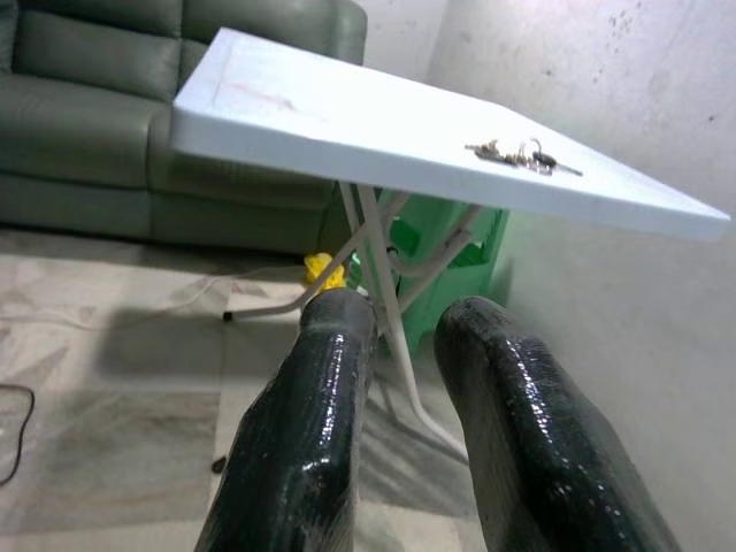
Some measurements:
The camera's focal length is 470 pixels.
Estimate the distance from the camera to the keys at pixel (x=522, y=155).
0.641m
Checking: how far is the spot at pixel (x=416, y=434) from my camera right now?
1.113m
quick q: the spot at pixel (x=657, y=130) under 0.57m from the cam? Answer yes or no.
No
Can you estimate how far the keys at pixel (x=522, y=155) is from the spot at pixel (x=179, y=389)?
0.859m
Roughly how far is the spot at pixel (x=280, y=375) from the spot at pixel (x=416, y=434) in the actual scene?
1.113m
